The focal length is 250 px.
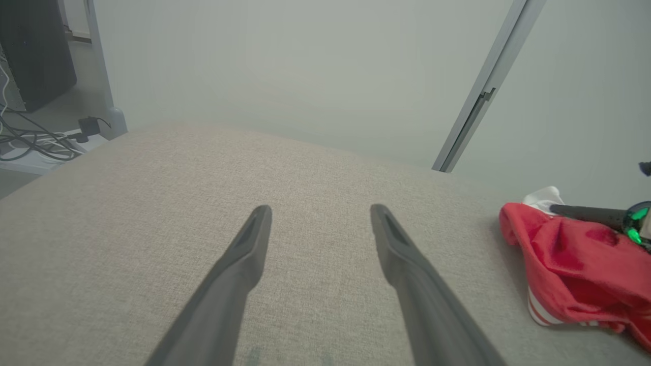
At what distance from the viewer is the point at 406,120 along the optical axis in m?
0.698

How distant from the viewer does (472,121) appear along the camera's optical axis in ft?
2.300

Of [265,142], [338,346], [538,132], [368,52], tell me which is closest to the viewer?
[338,346]

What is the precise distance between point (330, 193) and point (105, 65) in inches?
30.35

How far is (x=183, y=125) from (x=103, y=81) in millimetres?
476

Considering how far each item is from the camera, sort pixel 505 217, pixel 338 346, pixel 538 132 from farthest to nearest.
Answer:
pixel 538 132, pixel 505 217, pixel 338 346

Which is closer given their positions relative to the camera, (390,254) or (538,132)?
(390,254)

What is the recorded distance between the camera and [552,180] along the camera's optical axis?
0.767 meters

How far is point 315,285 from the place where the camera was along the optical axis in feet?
0.666

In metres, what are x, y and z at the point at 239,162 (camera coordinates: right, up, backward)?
(-0.116, 0.044, -0.340)

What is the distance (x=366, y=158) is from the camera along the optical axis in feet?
1.476

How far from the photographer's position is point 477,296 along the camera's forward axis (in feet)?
0.733

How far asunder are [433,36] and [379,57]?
0.430 feet

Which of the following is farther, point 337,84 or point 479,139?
point 479,139

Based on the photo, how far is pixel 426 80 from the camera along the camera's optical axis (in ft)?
2.088

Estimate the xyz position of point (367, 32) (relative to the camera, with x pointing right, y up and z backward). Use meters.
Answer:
(0.100, 0.383, -0.583)

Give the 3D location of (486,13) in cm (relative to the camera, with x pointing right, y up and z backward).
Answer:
(36.8, 41.3, -54.8)

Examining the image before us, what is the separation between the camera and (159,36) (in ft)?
1.977

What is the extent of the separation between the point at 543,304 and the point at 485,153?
655 mm

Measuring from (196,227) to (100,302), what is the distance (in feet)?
0.280

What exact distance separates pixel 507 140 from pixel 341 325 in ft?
2.603

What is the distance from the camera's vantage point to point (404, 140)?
731 mm

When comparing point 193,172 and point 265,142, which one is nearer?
point 193,172
